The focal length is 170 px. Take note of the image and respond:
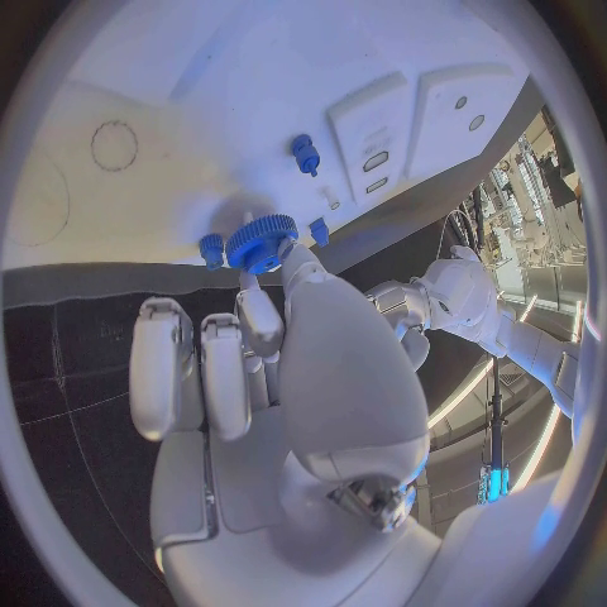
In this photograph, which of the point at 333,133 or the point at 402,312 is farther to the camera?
the point at 402,312

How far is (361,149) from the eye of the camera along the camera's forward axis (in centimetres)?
10.0

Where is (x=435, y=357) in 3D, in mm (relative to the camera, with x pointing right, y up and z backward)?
(961, -304, -944)

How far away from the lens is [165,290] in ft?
0.598

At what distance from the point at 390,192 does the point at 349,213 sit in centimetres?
6.0

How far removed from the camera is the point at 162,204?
0.263 feet

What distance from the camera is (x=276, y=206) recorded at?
0.469 feet

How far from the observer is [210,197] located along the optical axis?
99 millimetres

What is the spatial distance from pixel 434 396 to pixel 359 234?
51.45 inches

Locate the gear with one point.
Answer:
(262,242)

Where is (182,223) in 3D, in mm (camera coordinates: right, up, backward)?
(-85, 47, -105)

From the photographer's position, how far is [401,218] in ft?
1.030

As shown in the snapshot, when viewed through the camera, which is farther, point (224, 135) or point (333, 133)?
point (333, 133)

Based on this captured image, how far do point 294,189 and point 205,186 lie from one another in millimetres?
70

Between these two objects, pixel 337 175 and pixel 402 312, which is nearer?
pixel 337 175

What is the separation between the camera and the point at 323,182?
0.444ft

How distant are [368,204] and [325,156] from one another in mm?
123

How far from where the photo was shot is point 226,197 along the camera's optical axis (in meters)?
0.107
